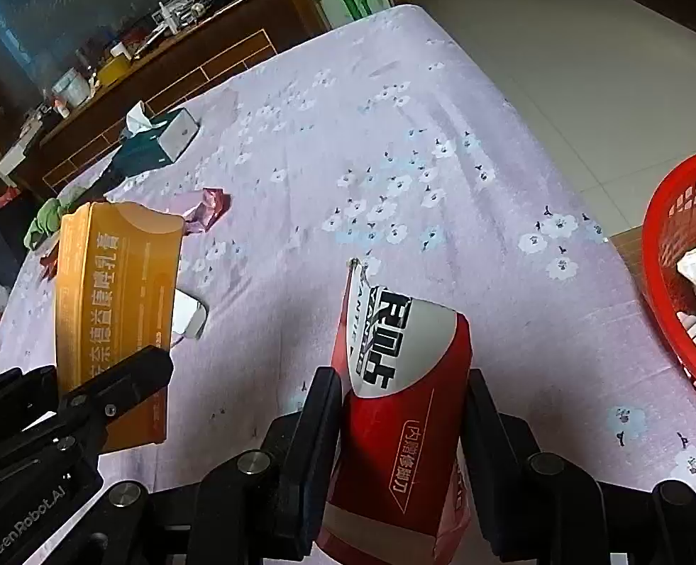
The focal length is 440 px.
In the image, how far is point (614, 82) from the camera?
55.79 inches

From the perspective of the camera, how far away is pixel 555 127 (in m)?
1.408

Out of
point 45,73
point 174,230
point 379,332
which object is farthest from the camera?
point 45,73

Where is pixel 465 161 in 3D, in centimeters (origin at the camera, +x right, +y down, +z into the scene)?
(9.8, -10.3, 34.9)

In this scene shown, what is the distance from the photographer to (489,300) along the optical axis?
0.263m

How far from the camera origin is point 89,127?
1147 millimetres

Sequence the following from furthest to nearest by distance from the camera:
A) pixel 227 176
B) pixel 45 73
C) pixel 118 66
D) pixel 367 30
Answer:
pixel 45 73 → pixel 118 66 → pixel 367 30 → pixel 227 176

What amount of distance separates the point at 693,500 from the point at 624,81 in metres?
1.927

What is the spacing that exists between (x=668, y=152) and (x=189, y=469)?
5.113ft

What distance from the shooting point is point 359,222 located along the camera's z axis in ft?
1.193

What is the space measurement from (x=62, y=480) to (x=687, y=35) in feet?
8.279

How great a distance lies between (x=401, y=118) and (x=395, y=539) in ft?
1.368

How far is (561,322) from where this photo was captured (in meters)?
0.231

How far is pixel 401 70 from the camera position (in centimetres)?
50.2

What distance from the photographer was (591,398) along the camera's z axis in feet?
0.648

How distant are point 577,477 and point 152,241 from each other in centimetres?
17.2

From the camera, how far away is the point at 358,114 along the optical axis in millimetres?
478

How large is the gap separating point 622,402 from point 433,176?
24.2 cm

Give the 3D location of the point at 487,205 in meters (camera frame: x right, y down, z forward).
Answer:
(0.103, -0.057, 0.309)

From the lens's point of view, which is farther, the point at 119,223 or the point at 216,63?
the point at 216,63

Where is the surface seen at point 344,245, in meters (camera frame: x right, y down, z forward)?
(-0.003, -0.030, 0.354)

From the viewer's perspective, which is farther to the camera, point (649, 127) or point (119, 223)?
point (649, 127)

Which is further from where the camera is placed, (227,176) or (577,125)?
(577,125)
